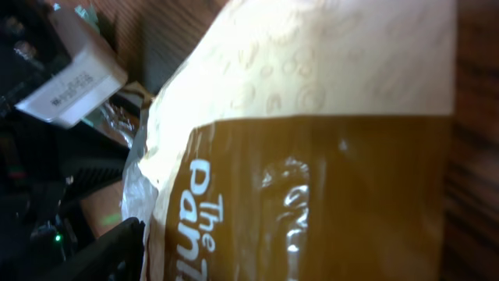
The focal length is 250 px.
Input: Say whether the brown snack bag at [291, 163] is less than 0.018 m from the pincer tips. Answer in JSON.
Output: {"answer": false}
